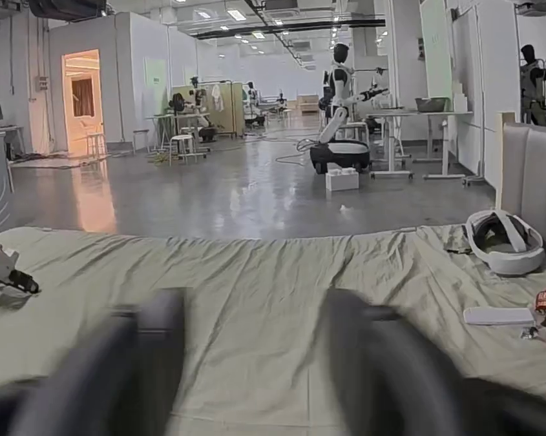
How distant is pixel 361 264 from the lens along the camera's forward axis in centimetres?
101.2

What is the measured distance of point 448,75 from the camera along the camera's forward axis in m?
3.49

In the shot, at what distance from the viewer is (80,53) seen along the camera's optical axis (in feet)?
21.80

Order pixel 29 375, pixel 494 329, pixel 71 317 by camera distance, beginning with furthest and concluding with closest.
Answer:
pixel 71 317, pixel 494 329, pixel 29 375

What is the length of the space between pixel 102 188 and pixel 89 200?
59.8 cm

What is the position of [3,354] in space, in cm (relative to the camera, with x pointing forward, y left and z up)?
(60.2, 53.9, -31.2)

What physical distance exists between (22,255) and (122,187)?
11.589 ft

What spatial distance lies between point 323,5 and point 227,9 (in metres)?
2.15

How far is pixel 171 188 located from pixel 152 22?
486.8 cm

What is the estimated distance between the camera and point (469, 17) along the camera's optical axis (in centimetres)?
306.2

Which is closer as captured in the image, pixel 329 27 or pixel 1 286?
pixel 1 286

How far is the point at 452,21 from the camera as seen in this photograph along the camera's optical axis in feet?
11.83

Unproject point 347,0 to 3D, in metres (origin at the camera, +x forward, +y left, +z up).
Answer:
(6.504, -1.605, 4.380)

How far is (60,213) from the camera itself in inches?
131.19

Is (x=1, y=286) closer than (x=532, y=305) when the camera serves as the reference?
No

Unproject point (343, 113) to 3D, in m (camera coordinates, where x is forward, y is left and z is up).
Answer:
(4.140, -0.838, 1.209)

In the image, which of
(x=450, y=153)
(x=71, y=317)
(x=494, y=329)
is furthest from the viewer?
(x=450, y=153)

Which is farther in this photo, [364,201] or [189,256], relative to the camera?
[364,201]

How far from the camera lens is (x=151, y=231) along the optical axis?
2.91 meters

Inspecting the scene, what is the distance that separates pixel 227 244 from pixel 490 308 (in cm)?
80.7

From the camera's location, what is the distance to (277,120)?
7205 mm

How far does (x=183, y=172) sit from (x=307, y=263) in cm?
432.4

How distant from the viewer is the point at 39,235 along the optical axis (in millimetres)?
1282
